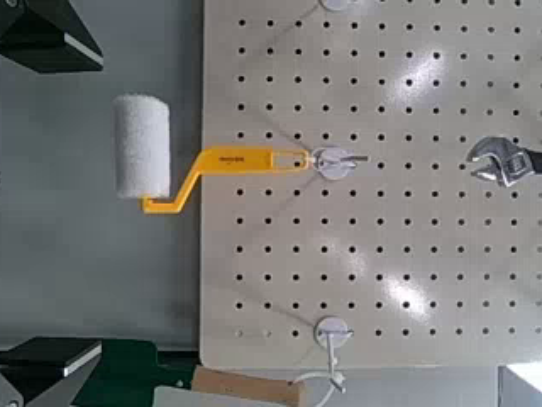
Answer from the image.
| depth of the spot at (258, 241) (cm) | 37.6 |
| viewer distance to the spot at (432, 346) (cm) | 37.8 |
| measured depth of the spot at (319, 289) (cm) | 37.6 |
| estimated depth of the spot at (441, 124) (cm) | 37.6 |
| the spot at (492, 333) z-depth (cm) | 37.9 |
